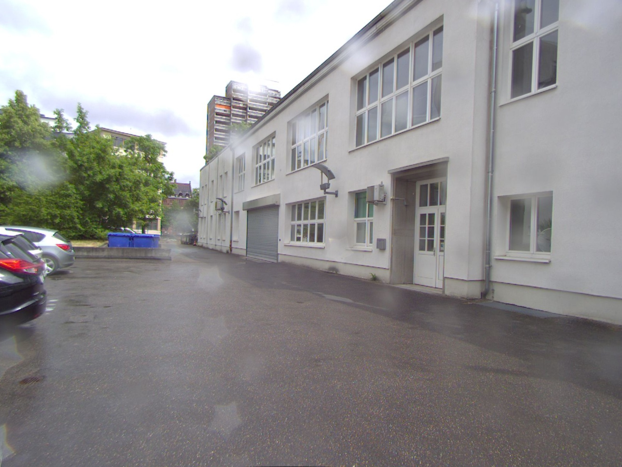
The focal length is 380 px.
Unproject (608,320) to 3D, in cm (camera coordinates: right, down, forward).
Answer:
(550, 156, 735)

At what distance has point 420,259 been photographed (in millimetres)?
12379

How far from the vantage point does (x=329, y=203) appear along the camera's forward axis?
16152 millimetres

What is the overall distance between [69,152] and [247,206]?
458 inches

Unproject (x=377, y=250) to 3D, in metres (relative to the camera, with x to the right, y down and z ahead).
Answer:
(2.23, 0.54, 12.98)

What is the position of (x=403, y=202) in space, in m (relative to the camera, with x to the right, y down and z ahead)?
(3.00, -0.97, 12.57)

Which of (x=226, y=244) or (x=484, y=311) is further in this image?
(x=226, y=244)

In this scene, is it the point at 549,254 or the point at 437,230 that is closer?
the point at 549,254

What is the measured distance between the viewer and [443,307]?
8.30 meters

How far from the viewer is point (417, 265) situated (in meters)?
12.5

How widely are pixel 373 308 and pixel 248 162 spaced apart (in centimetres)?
1709

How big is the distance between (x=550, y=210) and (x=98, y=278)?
1188 cm

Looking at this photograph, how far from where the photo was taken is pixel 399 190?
12533mm

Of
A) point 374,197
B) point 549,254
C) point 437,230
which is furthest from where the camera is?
point 374,197

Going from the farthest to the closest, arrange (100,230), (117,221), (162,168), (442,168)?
(162,168) > (117,221) > (100,230) > (442,168)

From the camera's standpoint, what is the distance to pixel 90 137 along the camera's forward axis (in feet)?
81.6

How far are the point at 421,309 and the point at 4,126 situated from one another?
4280 centimetres

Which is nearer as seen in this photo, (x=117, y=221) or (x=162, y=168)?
(x=117, y=221)

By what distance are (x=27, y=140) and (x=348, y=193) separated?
3573 cm

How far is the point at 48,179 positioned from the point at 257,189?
42.9 feet

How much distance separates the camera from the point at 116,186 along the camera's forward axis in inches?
974

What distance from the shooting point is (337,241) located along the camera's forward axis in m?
15.4

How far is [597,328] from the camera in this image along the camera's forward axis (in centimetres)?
747
